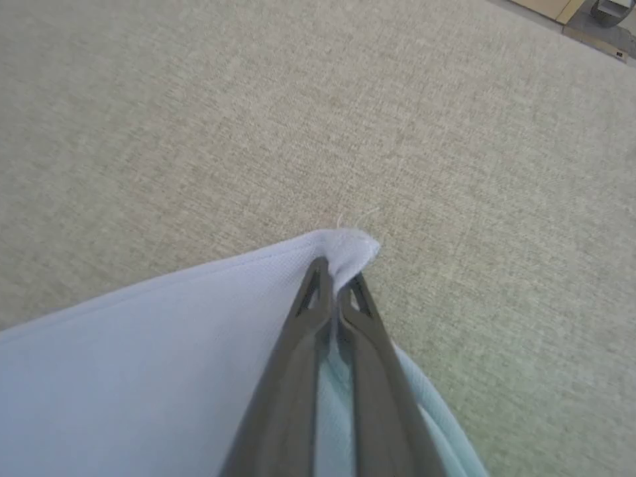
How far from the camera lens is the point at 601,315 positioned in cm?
10.1

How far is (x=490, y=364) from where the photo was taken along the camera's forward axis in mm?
96

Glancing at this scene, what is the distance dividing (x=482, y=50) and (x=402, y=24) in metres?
0.035

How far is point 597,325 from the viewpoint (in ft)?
0.327

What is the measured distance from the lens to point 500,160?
0.377 ft

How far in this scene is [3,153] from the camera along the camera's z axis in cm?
11.6

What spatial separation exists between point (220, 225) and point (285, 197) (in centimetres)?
2.3

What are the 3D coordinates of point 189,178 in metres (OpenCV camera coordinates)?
(-0.044, -0.020, 0.112)

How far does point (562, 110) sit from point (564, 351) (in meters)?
0.089

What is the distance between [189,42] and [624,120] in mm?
175

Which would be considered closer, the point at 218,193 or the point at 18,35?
the point at 218,193

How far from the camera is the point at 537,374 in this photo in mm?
95

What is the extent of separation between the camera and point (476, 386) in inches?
3.70

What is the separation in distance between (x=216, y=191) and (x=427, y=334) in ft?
0.266

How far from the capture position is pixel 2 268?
104 millimetres

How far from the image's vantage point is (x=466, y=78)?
5.00 inches

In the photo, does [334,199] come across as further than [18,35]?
No

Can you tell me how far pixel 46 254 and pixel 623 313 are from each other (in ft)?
0.612

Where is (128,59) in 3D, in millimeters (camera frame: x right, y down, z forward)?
(-75, -70, 127)

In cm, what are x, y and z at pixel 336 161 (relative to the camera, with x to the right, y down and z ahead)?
(0.7, -2.7, 11.4)
